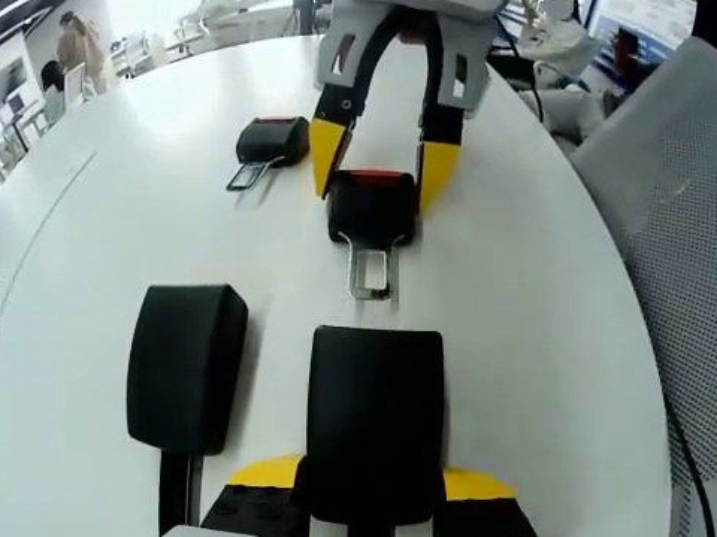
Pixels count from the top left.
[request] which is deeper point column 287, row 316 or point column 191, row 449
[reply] point column 287, row 316
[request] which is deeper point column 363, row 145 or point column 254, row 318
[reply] point column 363, row 145
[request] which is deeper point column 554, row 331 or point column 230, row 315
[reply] point column 554, row 331
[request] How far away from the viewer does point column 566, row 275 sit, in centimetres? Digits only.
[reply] 17.9
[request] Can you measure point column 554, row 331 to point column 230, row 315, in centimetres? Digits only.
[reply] 17.2
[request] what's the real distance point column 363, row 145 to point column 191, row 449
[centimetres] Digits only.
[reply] 24.0
